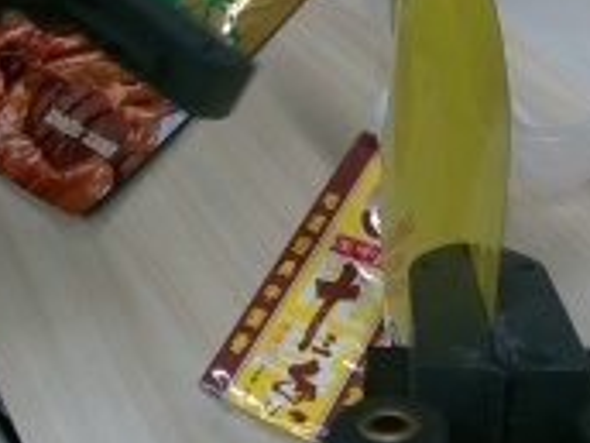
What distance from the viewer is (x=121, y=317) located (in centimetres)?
31.7

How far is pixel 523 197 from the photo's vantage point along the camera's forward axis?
0.965 ft

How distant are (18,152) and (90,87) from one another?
0.046m

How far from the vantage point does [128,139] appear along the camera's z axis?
0.363 m

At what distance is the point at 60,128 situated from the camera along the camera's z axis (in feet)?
1.229

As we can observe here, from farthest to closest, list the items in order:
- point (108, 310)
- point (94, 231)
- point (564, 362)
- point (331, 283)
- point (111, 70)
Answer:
1. point (111, 70)
2. point (94, 231)
3. point (108, 310)
4. point (331, 283)
5. point (564, 362)

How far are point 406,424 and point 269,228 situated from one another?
251 millimetres

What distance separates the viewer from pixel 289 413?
248mm

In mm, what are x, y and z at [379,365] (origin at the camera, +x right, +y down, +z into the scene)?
(11, 18, 91)

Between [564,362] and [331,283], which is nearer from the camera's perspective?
[564,362]

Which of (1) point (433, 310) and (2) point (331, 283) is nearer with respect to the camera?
(1) point (433, 310)

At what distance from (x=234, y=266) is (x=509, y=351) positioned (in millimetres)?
241

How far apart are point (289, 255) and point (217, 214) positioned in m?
0.061

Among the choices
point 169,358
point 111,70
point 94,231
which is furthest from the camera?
point 111,70

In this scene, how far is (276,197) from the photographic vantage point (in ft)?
1.078

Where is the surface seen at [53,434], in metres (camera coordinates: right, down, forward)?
(-0.091, 0.082, 0.296)

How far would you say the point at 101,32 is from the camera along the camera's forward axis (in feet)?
0.646

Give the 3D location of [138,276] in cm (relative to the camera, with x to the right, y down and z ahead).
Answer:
(-6.4, 2.3, 32.6)

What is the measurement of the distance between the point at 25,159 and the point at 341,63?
0.155 metres

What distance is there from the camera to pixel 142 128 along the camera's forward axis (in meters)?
0.365

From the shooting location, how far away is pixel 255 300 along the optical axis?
276 millimetres

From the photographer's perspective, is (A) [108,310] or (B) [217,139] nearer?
(A) [108,310]
